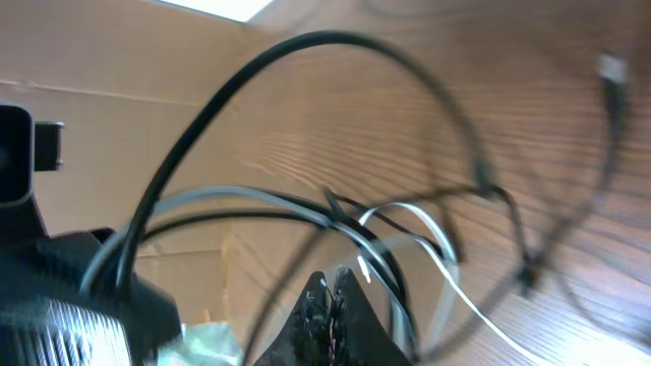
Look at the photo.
**Question:** Between pixel (x=285, y=31) and pixel (x=548, y=328), which is further from where the shot was taken?
**Answer:** pixel (x=285, y=31)

**Question:** Depth of pixel (x=281, y=69) minus depth of pixel (x=591, y=163) in millimetres?
**Answer:** 409 mm

**Question:** How far away from the viewer does pixel (x=632, y=290) sit in millimetres?
**Answer:** 192 mm

**Question:** How far is pixel (x=248, y=110) from where the picture was taken in millimetres?
**Answer:** 774 mm

**Question:** I'd like to know the distance between pixel (x=248, y=110) and pixel (x=281, y=69). In millimetres, please.
**Answer:** 188 mm

**Question:** Say the depth of pixel (x=301, y=256). In millimetres, please.
**Answer:** 543 mm

